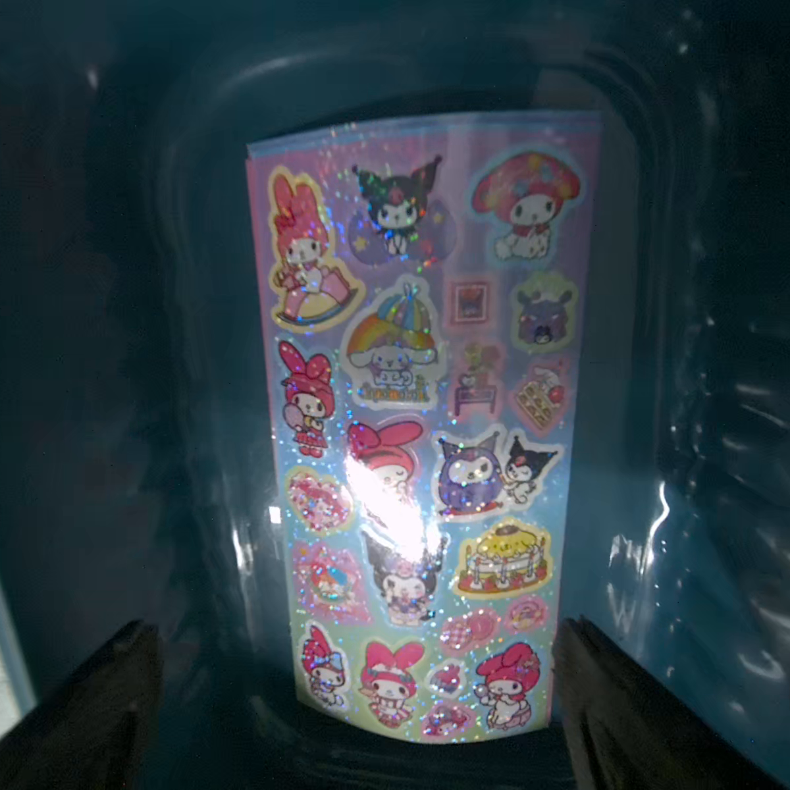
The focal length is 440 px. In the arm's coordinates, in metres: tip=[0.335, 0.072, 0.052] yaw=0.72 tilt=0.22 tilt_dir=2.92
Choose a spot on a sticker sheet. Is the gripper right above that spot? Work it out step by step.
Sticker sheet: at (418, 383)
Where the gripper would land: (368, 537)
Gap right in the picture ≈ 0.012 m
Gap up in the picture ≈ 0.044 m
Picture right, in the arm's axes = (cos(yaw), sin(yaw)) = (cos(0.72), sin(0.72)) = (0.752, 0.659)
Picture up, in the arm's axes = (-sin(yaw), cos(yaw)) = (-0.659, 0.752)
Move = gap right * picture right + gap up * picture up = 0.012 * (0.752, 0.659) + 0.044 * (-0.659, 0.752) = (-0.020, 0.041) m
Goal = tip + move = (0.335, 0.072) + (-0.020, 0.041) = (0.315, 0.113) m
Length of the move = sqrt((-0.020)^2 + 0.041^2) = 0.046 m
Lined up (within 0.02 m)? 0.046 >= 0.02, so no
